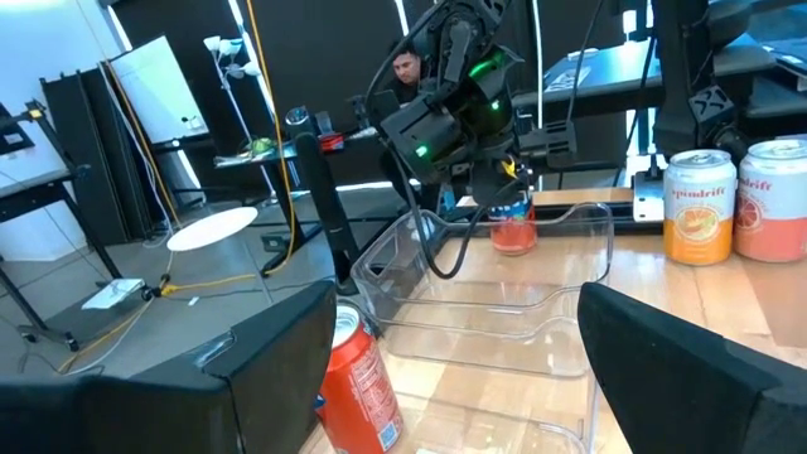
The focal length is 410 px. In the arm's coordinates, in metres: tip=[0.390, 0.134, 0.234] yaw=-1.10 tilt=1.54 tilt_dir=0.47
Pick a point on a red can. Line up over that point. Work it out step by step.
Red can: pixel (359, 414)
Where the gripper would land: below the image
Gap right in the image ~ -0.092 m
Gap up in the image ~ 0.144 m
Image right, in the arm's axes = (cos(yaw), sin(yaw)) = (cos(-1.10), sin(-1.10)) = (0.454, -0.891)
Image up, in the arm's axes = (-sin(yaw), cos(yaw)) = (0.891, 0.454)
Move = gap right * image right + gap up * image up = -0.092 * (0.454, -0.891) + 0.144 * (0.891, 0.454) = (0.087, 0.147) m
New position = tip + move = (0.390, 0.134) + (0.087, 0.147) = (0.477, 0.281) m
Length of the move = sqrt(0.087**2 + 0.147**2) = 0.171 m
Lined up already (within 0.02 m)? 0.171 >= 0.02, so no
